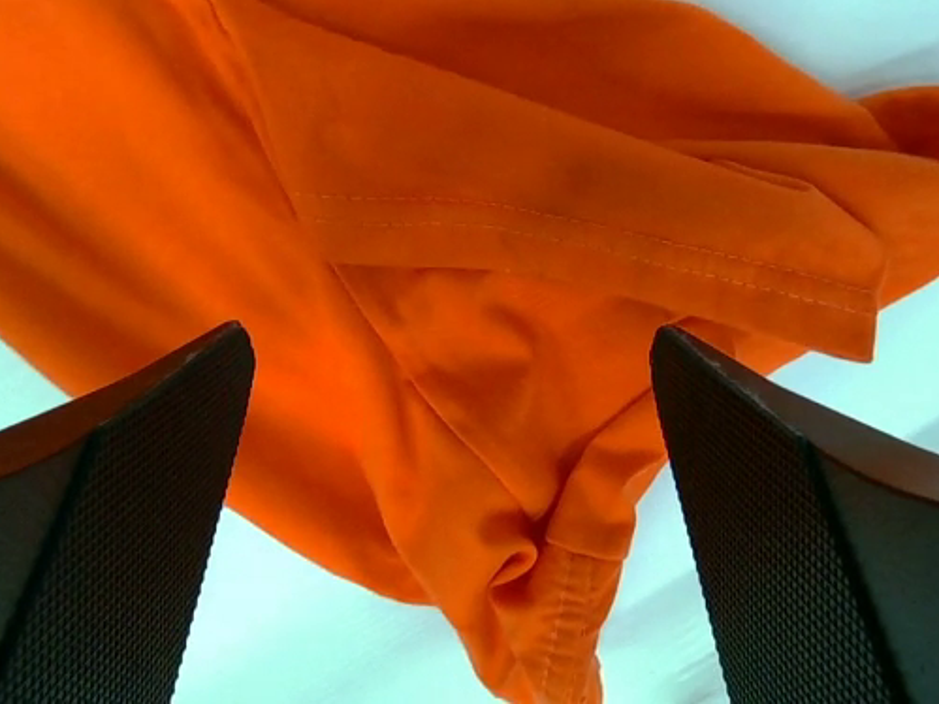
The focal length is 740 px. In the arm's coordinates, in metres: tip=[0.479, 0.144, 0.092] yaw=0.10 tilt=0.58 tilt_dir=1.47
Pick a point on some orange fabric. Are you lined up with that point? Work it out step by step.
Orange fabric: pixel (271, 64)
Spot straight below the gripper: (429, 275)
Error right in the image: about -0.035 m
Error up in the image: about 0.053 m
Image right, in the arm's axes = (cos(yaw), sin(yaw)) = (cos(0.10), sin(0.10)) = (0.995, 0.100)
Image up, in the arm's axes = (-sin(yaw), cos(yaw)) = (-0.100, 0.995)
Move = error right * image right + error up * image up = -0.035 * (0.995, 0.100) + 0.053 * (-0.100, 0.995) = (-0.040, 0.049) m
New position = tip + move = (0.479, 0.144) + (-0.040, 0.049) = (0.439, 0.193) m
Distance to move = sqrt((-0.040)^2 + 0.049^2) = 0.063 m
Lined up (within 0.02 m)? 0.063 >= 0.02, so no
